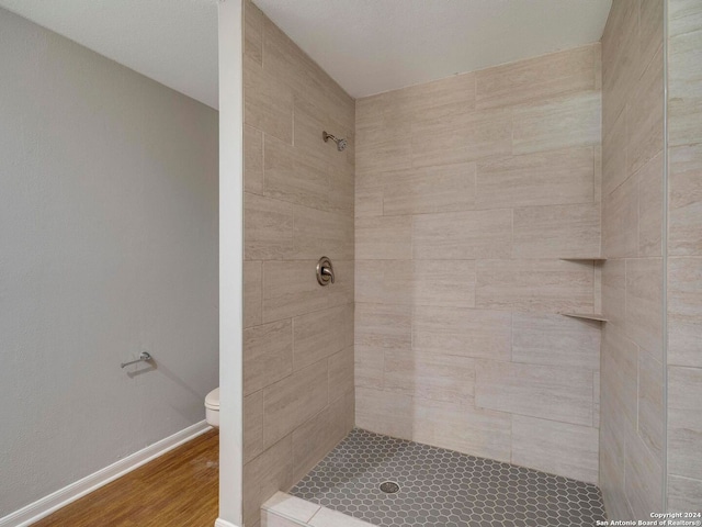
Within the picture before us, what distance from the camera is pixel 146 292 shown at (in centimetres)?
232

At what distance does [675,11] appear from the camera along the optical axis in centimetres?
98

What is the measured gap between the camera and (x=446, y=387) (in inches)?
87.1

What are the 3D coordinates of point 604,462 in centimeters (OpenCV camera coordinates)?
(120, 94, 173)

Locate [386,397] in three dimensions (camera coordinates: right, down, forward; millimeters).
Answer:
(233, 879, 2396)

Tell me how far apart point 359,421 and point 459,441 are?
2.17 feet

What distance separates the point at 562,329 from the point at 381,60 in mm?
1763

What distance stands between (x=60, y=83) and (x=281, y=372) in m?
1.86

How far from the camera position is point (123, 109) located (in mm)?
2180

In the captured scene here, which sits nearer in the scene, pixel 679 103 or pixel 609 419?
pixel 679 103

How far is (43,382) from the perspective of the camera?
1.81 m

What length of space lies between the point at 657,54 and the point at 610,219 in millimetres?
787

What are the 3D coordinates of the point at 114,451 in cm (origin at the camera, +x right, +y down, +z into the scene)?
(-138, 110, 213)

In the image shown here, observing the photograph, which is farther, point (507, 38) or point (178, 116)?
point (178, 116)

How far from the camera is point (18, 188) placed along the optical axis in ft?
5.65

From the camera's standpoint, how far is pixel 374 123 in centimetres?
244

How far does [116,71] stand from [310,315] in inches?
71.5

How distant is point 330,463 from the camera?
208cm

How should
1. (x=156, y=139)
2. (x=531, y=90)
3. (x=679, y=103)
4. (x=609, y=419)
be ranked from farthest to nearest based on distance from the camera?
(x=156, y=139), (x=531, y=90), (x=609, y=419), (x=679, y=103)

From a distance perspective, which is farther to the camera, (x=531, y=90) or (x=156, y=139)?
(x=156, y=139)

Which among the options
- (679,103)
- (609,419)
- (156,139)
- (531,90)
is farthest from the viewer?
(156,139)

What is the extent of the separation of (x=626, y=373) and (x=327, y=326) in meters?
1.42

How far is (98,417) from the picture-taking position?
2.05m
